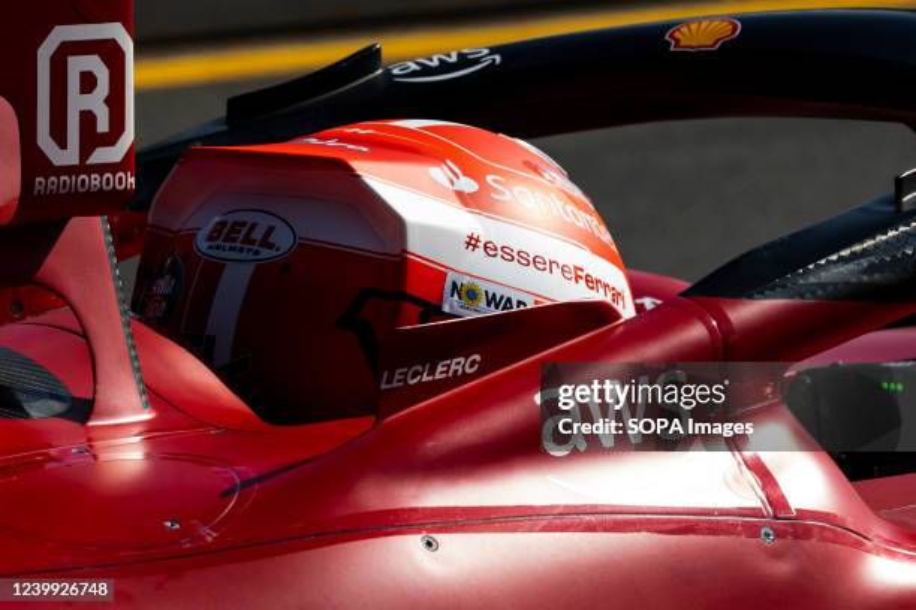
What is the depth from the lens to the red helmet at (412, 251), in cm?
585.3
